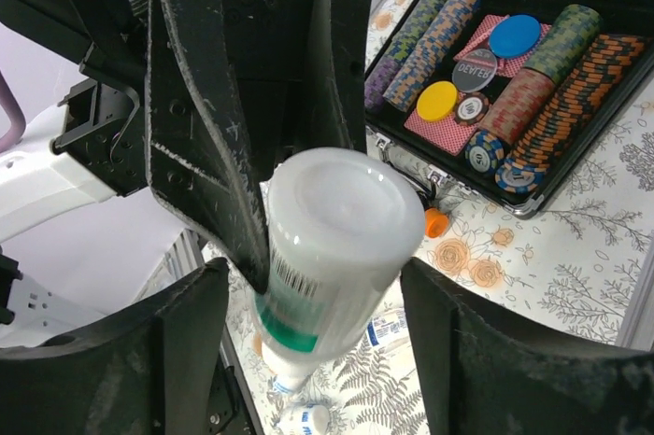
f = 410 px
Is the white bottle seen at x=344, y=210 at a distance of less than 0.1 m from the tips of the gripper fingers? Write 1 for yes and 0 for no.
1
